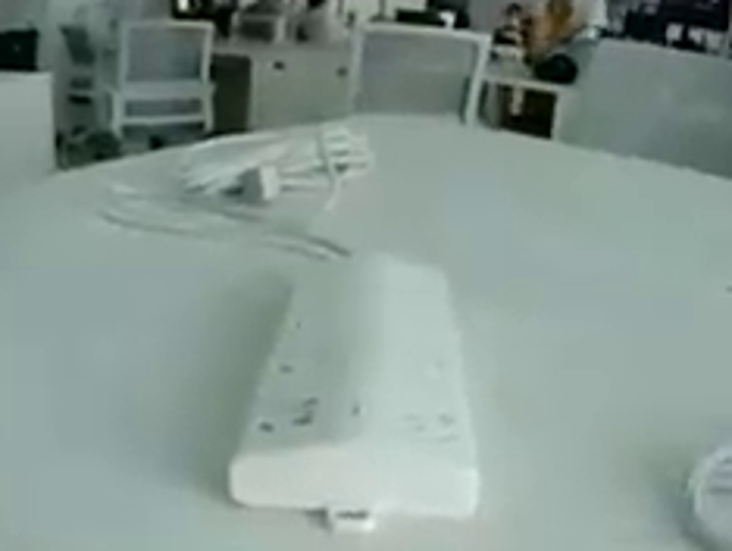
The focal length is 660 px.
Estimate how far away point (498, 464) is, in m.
0.28
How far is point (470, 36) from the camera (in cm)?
202.1
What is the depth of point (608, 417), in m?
0.32
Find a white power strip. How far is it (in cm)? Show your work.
Pixel: (361, 389)
Opposite edges: (257, 381), (467, 389)
Size in pixels = √((467 - 257)² + (389 - 381)²) = 210 px
Actual size ≈ 8.9 cm
Distance from the camera = focal length · actual size / size in pixels = 660 · 8.9 / 210 = 28.0 cm
